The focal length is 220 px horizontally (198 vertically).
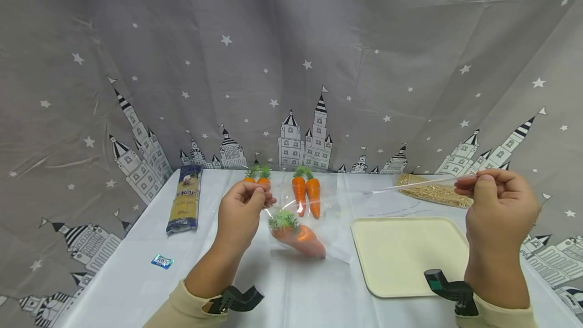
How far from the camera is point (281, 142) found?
0.76 meters

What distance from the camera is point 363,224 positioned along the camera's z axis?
621 millimetres

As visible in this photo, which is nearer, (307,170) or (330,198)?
(330,198)

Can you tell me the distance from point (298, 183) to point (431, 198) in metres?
0.42

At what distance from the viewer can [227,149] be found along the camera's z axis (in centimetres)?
72.8

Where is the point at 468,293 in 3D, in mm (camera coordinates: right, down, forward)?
(246, 210, 322)

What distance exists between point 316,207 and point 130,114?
569 mm

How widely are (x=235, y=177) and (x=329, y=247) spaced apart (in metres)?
0.40

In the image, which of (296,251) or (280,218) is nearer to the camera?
(280,218)

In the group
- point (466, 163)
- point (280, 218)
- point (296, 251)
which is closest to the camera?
point (280, 218)

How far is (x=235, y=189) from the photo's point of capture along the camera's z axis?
14.86 inches

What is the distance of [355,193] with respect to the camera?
707 millimetres

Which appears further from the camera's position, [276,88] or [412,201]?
[412,201]

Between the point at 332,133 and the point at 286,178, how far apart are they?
0.723ft

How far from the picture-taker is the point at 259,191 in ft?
1.24

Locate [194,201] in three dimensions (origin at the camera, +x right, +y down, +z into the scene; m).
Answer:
(-0.302, 0.118, 0.622)

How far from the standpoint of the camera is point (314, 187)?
2.290 ft

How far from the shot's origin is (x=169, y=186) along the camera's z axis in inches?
27.20

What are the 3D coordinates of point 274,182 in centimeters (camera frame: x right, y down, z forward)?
(-8.7, 6.9, 72.3)

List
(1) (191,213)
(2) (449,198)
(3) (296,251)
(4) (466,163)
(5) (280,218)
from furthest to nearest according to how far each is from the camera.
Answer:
1. (4) (466,163)
2. (2) (449,198)
3. (1) (191,213)
4. (3) (296,251)
5. (5) (280,218)

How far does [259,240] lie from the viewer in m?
0.55

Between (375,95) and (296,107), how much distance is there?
0.731 ft

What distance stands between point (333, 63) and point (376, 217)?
1.572ft
